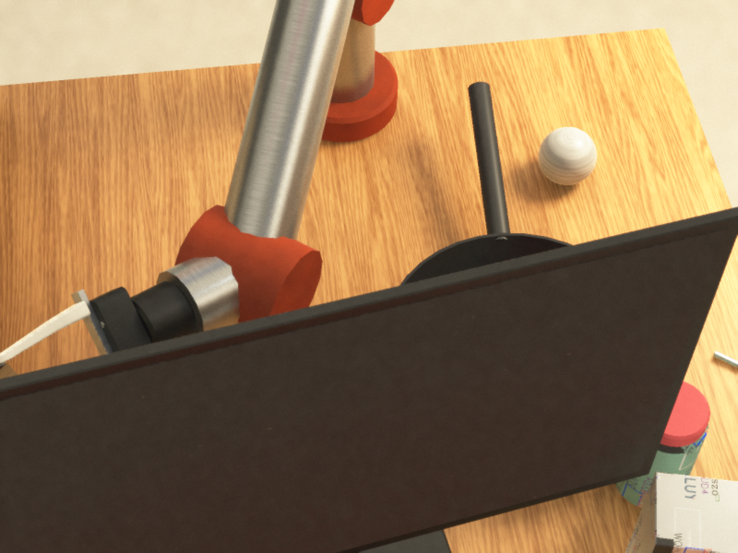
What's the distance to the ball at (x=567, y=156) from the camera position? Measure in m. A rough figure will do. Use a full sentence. Looking through the camera, the ball at (x=567, y=156) is about 1.3 m away.
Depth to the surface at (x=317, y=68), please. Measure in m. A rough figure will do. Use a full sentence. The scene depth at the surface at (x=317, y=68) is 1.2 m.
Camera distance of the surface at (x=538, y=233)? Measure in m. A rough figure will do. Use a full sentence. The surface at (x=538, y=233) appears at a camera distance of 1.3 m.
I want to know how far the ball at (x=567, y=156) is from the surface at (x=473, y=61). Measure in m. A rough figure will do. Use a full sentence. The segment joining the ball at (x=567, y=156) and the surface at (x=473, y=61) has a length of 0.2 m.
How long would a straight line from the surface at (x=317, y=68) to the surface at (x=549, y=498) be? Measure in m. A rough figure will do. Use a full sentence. The surface at (x=549, y=498) lies at a distance from the surface at (x=317, y=68) of about 0.4 m.
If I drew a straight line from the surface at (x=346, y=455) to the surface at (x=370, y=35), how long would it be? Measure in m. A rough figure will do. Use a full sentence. Measured point to point, the surface at (x=346, y=455) and the surface at (x=370, y=35) are 0.6 m apart.
